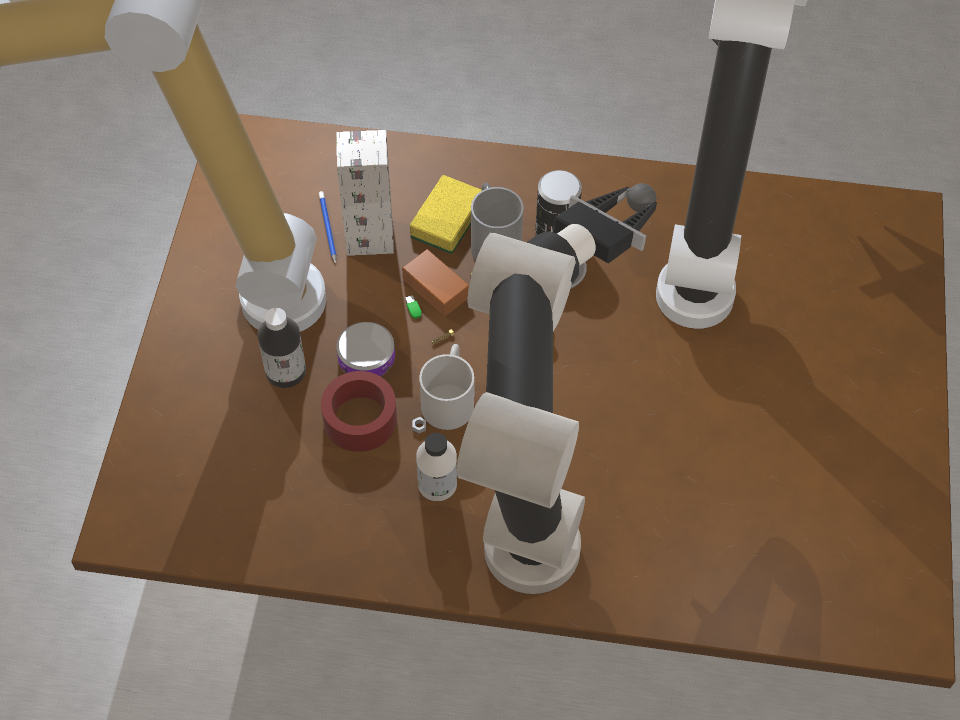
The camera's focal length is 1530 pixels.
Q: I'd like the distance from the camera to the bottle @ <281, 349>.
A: 2.16m
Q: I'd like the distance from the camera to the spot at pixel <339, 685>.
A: 2.65m
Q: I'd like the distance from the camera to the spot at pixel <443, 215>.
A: 2.38m
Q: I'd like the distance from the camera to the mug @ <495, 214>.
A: 2.37m
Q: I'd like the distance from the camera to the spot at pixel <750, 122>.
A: 2.06m
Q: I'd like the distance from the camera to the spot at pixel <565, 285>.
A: 1.91m
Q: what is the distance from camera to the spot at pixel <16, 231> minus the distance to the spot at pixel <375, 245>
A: 0.82m
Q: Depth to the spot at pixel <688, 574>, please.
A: 2.09m
